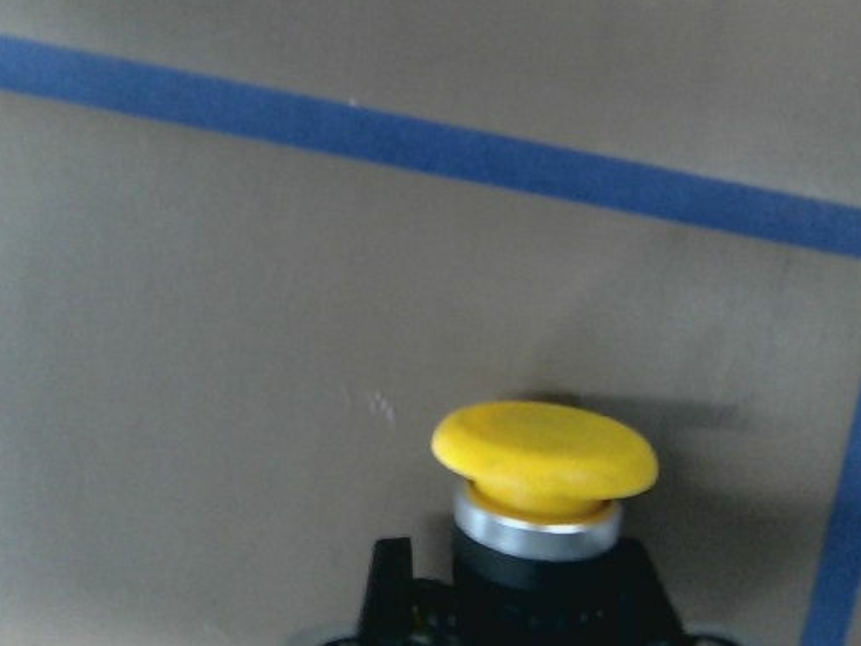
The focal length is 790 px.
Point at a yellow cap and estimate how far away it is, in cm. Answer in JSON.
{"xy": [542, 463], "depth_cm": 13.4}
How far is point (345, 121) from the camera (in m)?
0.15
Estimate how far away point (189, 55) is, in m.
0.15
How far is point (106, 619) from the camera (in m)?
0.16
